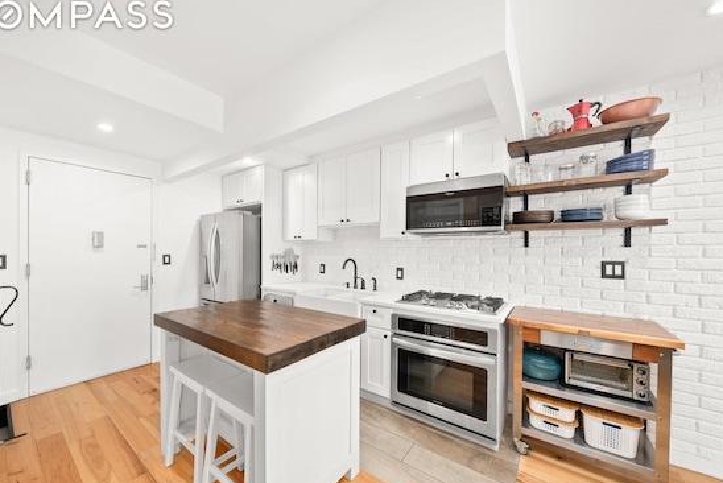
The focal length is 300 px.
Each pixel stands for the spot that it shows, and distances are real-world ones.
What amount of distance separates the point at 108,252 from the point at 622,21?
4465 mm

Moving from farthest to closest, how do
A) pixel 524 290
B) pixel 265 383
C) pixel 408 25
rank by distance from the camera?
pixel 524 290
pixel 408 25
pixel 265 383

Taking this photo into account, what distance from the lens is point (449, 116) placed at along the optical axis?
2614mm

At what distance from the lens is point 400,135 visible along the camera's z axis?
117 inches

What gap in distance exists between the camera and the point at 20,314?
100 inches

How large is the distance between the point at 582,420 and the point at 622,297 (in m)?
0.89

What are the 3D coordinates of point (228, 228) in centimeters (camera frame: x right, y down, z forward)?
(-157, -13, 349)

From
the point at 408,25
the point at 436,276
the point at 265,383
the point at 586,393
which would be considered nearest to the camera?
the point at 265,383

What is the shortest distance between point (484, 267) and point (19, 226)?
13.6ft

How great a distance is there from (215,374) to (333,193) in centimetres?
217

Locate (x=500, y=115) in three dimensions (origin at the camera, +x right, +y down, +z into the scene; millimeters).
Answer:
(900, -806, 1977)

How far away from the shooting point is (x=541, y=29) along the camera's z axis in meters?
1.64

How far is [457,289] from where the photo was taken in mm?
2757

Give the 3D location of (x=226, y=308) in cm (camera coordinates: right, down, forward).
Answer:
(-95, 48, 203)

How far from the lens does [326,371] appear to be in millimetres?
1502

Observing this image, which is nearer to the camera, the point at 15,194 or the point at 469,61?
the point at 469,61

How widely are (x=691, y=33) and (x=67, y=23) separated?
3.42 m

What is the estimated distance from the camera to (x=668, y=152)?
6.68 feet

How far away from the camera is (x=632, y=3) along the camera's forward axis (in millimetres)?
1497

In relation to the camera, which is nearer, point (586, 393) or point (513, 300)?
point (586, 393)

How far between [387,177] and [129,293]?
3.09 metres

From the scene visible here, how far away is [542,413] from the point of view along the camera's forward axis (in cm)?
188

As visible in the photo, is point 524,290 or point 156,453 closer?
point 156,453
